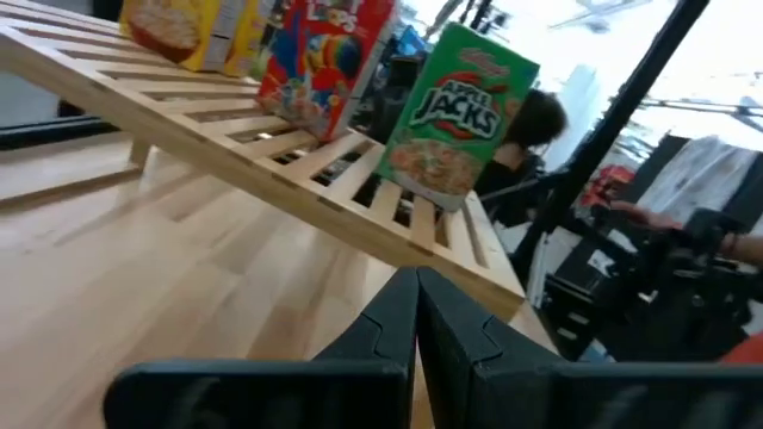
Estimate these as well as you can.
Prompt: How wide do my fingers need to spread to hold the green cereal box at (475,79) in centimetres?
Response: ~7.3 cm

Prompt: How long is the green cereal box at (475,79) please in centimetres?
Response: ~11.8 cm

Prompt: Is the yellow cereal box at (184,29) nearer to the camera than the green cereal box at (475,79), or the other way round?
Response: the green cereal box

